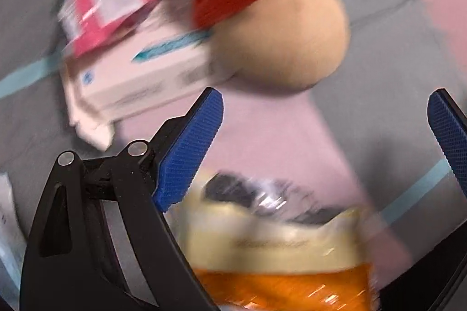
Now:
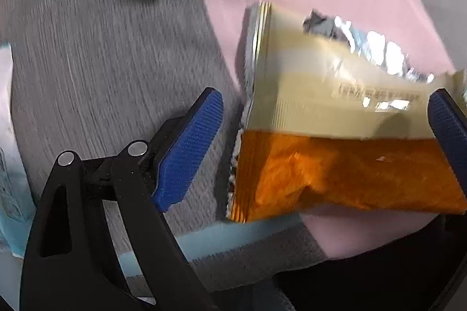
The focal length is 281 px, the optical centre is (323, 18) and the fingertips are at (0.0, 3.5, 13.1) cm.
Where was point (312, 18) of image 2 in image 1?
[217, 179]
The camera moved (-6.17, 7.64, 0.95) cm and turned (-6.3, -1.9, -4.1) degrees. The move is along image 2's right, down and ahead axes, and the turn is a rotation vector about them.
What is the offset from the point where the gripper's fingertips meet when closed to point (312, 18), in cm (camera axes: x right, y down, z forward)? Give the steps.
In image 1: (217, 179)
Lens distortion: too large to triangulate
Depth by eye ≈ 14.5 cm
Right of the camera = (x − centre x) × depth ÷ focal length = (312 − 323) × 14.5 ÷ 281 = -0.6 cm
Down from the camera = (y − centre y) × depth ÷ focal length = (18 − 18) × 14.5 ÷ 281 = 0.0 cm
Offset = (right, down, depth) − fingertips = (-0.6, 0.0, 14.5) − (0.0, 3.5, 13.1) = (-0.6, -3.5, 1.4) cm
Between the fingers? no
